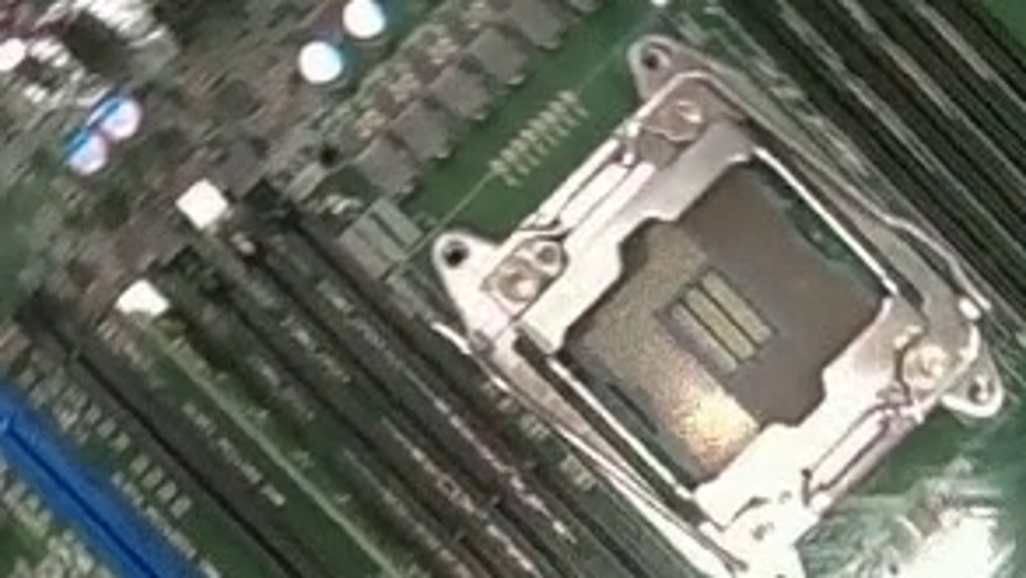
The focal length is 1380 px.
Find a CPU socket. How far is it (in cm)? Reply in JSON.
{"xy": [709, 313], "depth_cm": 27.8}
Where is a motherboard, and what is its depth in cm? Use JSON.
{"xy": [516, 348], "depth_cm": 27.8}
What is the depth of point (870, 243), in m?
0.277
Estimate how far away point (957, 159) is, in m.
0.274
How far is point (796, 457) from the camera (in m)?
0.276
